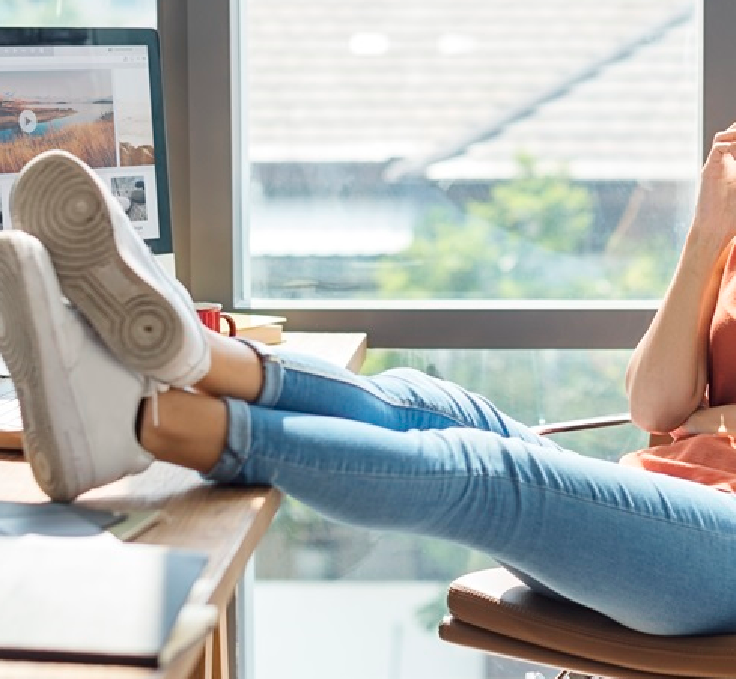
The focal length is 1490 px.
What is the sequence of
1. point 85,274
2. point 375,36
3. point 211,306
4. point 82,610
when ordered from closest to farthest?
1. point 82,610
2. point 85,274
3. point 211,306
4. point 375,36

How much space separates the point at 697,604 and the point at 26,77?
125cm

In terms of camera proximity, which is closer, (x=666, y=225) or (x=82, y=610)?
(x=82, y=610)

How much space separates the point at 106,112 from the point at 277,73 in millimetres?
461

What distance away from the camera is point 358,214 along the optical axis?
276 centimetres

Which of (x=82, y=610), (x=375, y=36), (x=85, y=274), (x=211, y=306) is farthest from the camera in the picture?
(x=375, y=36)

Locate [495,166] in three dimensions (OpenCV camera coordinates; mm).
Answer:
(235, -318, 2740)

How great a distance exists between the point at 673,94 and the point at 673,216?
0.72ft

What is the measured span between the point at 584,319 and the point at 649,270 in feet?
0.52

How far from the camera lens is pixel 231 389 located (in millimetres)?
1628

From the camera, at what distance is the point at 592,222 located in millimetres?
2736

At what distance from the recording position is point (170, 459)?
1572mm

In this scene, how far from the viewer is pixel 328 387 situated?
67.0 inches

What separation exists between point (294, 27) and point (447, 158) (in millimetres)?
368

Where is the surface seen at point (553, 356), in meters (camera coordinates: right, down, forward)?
(0.34, 0.03, 2.76)

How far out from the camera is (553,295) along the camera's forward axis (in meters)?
2.76

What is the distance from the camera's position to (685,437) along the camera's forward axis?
7.32ft

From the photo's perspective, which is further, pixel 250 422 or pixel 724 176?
pixel 724 176

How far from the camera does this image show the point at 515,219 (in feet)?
9.01

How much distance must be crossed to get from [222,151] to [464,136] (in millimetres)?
444

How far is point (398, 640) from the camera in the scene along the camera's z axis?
9.26 feet

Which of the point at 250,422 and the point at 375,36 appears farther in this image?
the point at 375,36

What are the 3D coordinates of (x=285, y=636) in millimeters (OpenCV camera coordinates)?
(-157, 562, 2843)
